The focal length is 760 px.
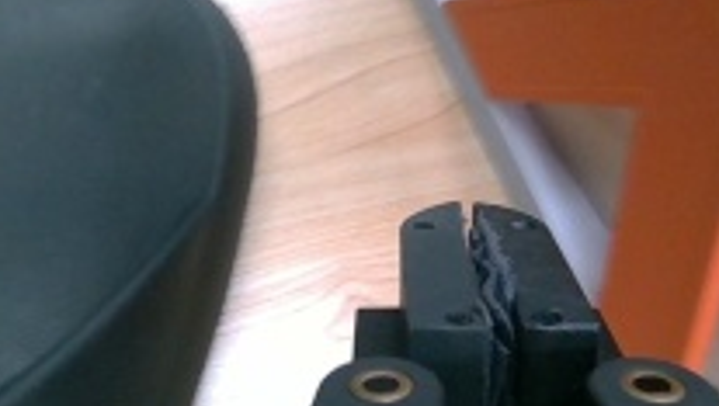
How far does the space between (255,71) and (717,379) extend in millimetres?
155

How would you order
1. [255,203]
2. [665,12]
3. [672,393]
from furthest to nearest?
1. [255,203]
2. [665,12]
3. [672,393]

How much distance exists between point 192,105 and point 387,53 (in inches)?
3.00

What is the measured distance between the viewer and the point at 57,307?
0.157 m

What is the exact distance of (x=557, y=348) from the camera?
0.077 m

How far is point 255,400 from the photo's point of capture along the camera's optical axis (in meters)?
0.179

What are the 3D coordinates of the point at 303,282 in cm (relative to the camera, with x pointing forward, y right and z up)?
(19.7, -1.4, -2.1)

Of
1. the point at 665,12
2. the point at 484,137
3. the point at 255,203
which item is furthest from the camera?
the point at 484,137

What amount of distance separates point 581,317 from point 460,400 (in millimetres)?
16

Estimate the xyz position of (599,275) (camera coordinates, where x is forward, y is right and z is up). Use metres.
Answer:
(0.207, 0.067, -0.020)

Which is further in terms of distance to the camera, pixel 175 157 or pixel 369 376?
pixel 175 157

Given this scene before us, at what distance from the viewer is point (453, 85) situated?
0.241 meters

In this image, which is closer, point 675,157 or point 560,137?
point 675,157

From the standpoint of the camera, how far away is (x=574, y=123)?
215mm

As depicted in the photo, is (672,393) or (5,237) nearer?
(672,393)

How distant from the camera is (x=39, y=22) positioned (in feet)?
0.627

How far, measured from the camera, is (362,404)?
0.228ft

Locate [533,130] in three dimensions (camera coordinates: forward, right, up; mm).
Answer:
(225, 52, 21)

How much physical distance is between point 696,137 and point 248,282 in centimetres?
11.1

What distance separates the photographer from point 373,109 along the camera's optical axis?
9.01 inches

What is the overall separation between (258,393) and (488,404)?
4.35 inches

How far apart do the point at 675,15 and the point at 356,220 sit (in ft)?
0.314

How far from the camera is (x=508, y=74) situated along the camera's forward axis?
0.705 feet
